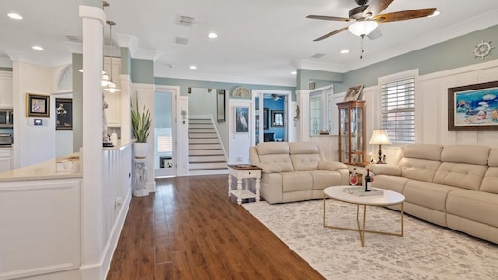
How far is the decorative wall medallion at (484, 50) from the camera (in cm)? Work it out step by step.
Opposite edges: (473, 49), (493, 49)
Real span: about 29.1 cm
Span in pixels = 493 - 473 = 20 px
Focal length: about 260 px
Depth = focal length * real span / span in pixels = 260 * 29.1 / 20 = 378.3 cm
